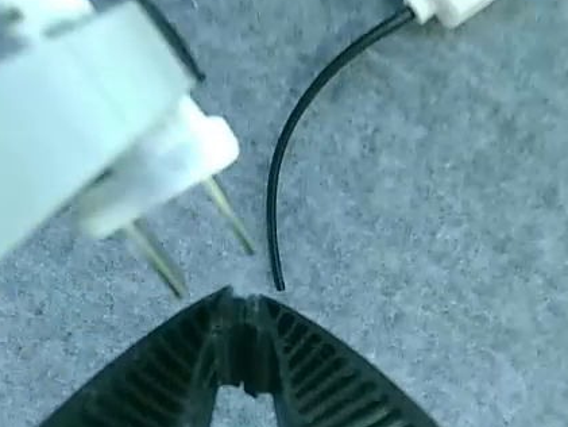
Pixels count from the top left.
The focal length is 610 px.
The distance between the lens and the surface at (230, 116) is 0.233 m.
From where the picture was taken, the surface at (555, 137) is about 0.229 m away.
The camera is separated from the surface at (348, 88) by 0.230 m.
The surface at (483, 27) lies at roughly 0.226 m from the camera.
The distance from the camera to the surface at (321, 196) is 0.235 m.
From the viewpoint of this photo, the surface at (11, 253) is 0.242 m away.
